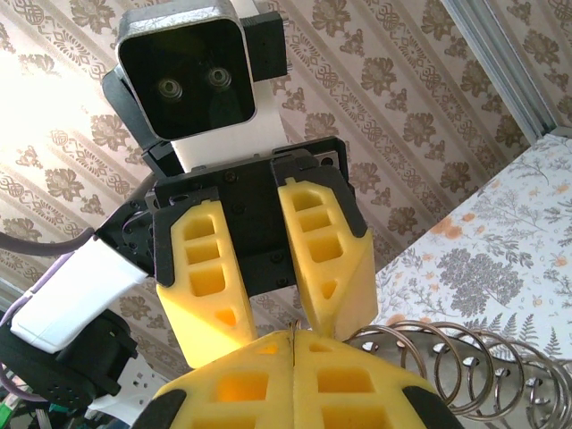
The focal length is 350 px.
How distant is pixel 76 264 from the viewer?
30.5 centimetres

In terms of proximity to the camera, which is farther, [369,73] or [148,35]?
[369,73]

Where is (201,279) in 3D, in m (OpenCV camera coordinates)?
(-0.029, 0.021, 0.114)

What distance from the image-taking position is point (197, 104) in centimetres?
13.7

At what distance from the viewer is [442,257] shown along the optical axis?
0.63 m

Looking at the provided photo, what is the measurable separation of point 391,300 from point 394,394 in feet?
2.05

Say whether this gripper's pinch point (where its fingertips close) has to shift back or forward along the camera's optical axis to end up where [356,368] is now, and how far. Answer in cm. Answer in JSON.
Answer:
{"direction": "back", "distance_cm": 2.3}

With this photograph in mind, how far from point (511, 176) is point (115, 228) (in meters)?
0.67

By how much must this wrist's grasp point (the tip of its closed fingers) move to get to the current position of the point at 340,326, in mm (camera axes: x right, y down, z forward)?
(14, -3, 7)

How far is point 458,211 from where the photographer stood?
679mm

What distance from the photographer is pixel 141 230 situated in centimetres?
24.9

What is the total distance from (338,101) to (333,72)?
0.168 ft

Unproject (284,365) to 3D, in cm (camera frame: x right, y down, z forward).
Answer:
(-0.1, 3.1, 7.1)

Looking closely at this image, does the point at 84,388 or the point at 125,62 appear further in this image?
the point at 84,388

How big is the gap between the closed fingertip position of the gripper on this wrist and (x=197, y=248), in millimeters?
49

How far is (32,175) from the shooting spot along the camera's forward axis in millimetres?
651

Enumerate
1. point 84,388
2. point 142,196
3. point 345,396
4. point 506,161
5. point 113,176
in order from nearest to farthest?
point 345,396
point 142,196
point 84,388
point 113,176
point 506,161

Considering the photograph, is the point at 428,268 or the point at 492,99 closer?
the point at 428,268

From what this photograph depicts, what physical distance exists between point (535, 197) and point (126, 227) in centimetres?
61.4

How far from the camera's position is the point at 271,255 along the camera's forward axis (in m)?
0.17

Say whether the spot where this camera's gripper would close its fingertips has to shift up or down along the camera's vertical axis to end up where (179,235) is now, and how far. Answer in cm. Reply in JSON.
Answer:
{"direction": "up", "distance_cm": 2.8}

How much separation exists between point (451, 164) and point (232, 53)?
2.297ft

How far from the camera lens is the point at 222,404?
5.9 centimetres

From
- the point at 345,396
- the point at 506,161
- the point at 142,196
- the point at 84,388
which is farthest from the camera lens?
the point at 506,161

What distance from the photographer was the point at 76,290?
0.31 m

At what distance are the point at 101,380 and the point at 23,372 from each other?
73 millimetres

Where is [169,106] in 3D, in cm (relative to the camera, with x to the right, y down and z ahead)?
(-4.6, -4.1, 13.3)
